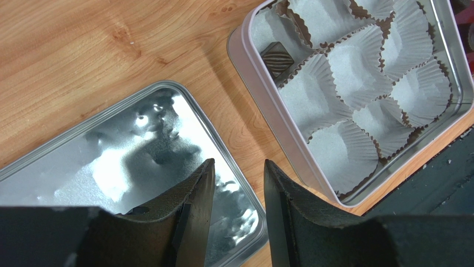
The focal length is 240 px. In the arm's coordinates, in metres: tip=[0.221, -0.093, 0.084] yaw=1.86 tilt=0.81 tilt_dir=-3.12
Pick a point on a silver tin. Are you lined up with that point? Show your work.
Silver tin: pixel (130, 152)
Where the gripper would land, going straight down: (217, 148)
Offset right in the image ≈ -0.074 m
Offset up in the image ≈ -0.002 m
Image right, in the arm's axes = (cos(yaw), sin(yaw)) = (cos(1.86), sin(1.86)) = (-0.285, 0.958)
Image up, in the arm's axes = (-sin(yaw), cos(yaw)) = (-0.958, -0.285)
Move = offset right · image right + offset up · image up = -0.074 · (-0.285, 0.958) + (-0.002) · (-0.958, -0.285) = (0.023, -0.070) m
Goal = tip + move = (0.221, -0.093) + (0.023, -0.070) = (0.244, -0.163) m
Distance to move = √(0.023² + (-0.070)²) = 0.074 m
Lined up (within 0.02 m)? 0.074 ≥ 0.02, so no
